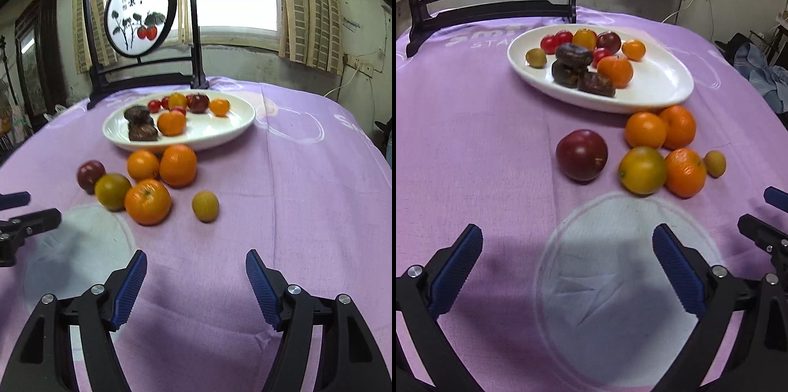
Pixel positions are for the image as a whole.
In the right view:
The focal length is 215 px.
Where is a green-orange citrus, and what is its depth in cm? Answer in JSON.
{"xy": [643, 169], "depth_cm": 15.1}
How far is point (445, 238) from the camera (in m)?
0.13
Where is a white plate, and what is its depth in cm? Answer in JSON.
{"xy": [660, 84], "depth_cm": 26.6}
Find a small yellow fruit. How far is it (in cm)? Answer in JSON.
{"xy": [715, 164], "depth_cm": 18.0}
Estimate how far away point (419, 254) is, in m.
0.12
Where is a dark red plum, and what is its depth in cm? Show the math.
Location: (581, 154)
Opposite edges: (567, 177), (595, 132)
Apparent size = sqrt((595 - 567)**2 + (177 - 132)**2) = 53 px
Physical size ~ 4.0 cm
Depth = focal length * physical size / apparent size = 215 * 4.0 / 53 = 16.2 cm
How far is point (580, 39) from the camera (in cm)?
27.6
